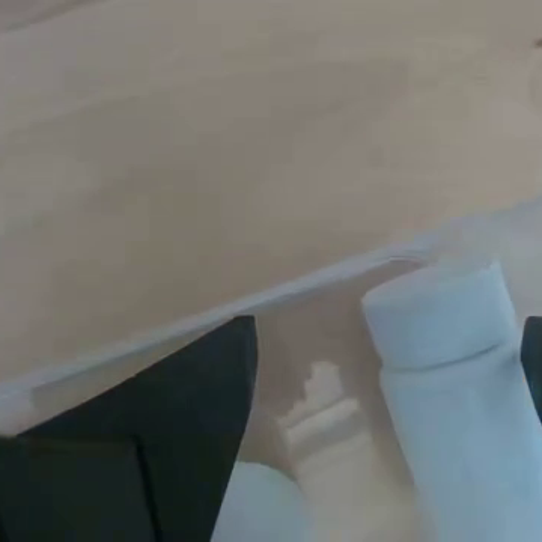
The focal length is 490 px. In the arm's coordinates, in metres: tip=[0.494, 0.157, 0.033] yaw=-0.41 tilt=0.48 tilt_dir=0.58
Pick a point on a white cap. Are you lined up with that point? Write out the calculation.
White cap: pixel (440, 313)
Spot straight below the gripper: (337, 330)
Error right in the image ≈ 0.015 m
Error up in the image ≈ 0.008 m
Image right, in the arm's axes = (cos(yaw), sin(yaw)) = (cos(-0.41), sin(-0.41)) = (0.917, -0.399)
Image up, in the arm's axes = (-sin(yaw), cos(yaw)) = (0.399, 0.917)
Move = error right × image right + error up × image up = 0.015 × (0.917, -0.399) + 0.008 × (0.399, 0.917) = (0.017, 0.001) m
Goal = tip + move = (0.494, 0.157) + (0.017, 0.001) = (0.511, 0.158) m
Distance to move = √(0.017² + 0.001²) = 0.017 m
Lined up (within 0.02 m)? 0.017 < 0.02, so yes
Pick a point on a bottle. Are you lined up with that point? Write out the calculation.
Bottle: pixel (494, 491)
Spot straight below the gripper: (337, 330)
Error right in the image ≈ 0.030 m
Error up in the image ≈ -0.037 m
Image right, in the arm's axes = (cos(yaw), sin(yaw)) = (cos(-0.41), sin(-0.41)) = (0.917, -0.399)
Image up, in the arm's axes = (-sin(yaw), cos(yaw)) = (0.399, 0.917)
Move = error right × image right + error up × image up = 0.030 × (0.917, -0.399) + (-0.037) × (0.399, 0.917) = (0.013, -0.046) m
Goal = tip + move = (0.494, 0.157) + (0.013, -0.046) = (0.507, 0.111) m
Distance to move = √(0.013² + (-0.046)²) = 0.048 m
Lined up (within 0.02 m)? 0.048 ≥ 0.02, so no
